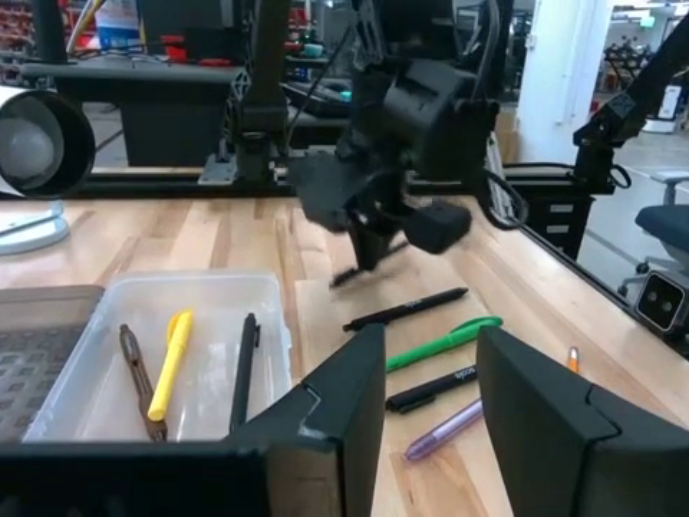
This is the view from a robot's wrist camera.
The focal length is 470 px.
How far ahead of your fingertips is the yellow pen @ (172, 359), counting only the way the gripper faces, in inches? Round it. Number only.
8
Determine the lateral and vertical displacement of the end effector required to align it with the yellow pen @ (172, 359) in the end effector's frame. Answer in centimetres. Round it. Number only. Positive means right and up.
-17, -12
